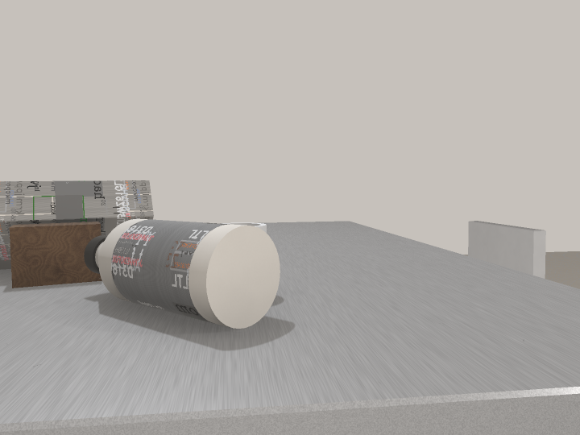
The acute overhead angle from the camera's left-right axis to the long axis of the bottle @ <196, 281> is 40 deg.
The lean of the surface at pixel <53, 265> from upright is 0 deg.
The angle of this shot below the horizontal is 4 deg.
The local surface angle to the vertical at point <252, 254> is 0 deg.
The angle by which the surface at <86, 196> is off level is 57 deg.
